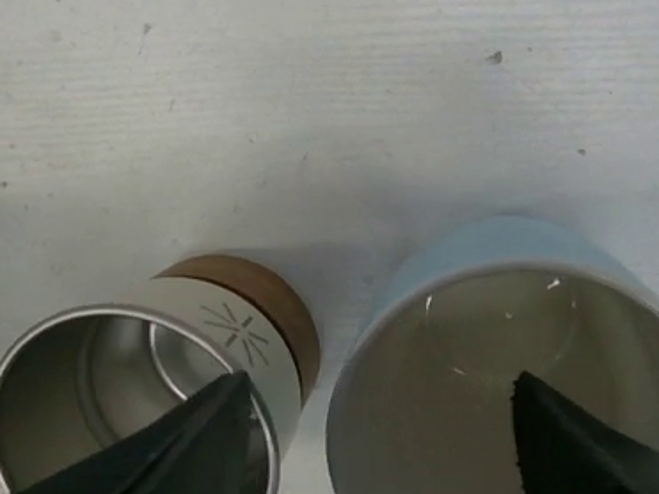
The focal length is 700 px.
Operator: Is a right pan the correct fix for the grey-brown cup at column 141, row 406 being off-centre?
Robot: no
Operator: Asked to hand over the right-hand one of the two as seen in the picture, which would you give, the grey-brown cup at column 141, row 406 or the light blue mug at column 450, row 441?
Robot: the light blue mug
